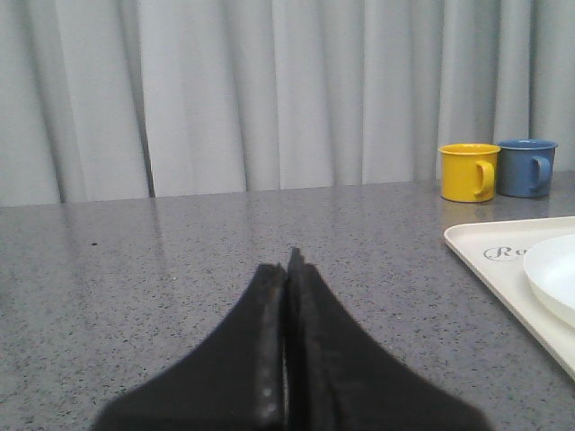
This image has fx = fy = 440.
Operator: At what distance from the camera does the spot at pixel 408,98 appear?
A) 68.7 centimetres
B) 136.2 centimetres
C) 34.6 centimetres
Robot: A
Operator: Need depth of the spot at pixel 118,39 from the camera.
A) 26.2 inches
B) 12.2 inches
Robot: A
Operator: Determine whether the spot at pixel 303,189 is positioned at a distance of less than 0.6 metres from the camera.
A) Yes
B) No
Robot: B
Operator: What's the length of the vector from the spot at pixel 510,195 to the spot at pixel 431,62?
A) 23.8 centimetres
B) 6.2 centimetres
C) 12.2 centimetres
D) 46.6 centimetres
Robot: A
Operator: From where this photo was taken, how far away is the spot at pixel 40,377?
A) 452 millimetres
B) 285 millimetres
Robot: B
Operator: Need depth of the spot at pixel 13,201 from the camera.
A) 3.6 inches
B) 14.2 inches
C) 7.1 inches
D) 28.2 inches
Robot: D
